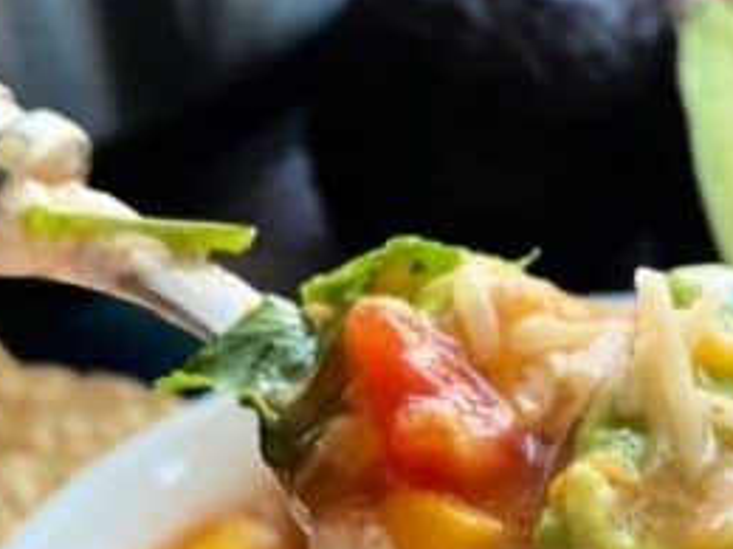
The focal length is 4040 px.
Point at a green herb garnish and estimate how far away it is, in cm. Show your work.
Pixel: (136, 229)
Edge pixels: (21, 218), (252, 240)
Size in pixels = √((252 - 21)² + (240 - 218)²) = 232 px
Real size ≈ 2.3 cm
Depth = focal length · real size / size in pixels = 4040 · 2.3 / 232 = 40.1 cm
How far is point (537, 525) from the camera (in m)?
0.403
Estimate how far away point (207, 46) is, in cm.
57.4
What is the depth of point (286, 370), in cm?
41.3
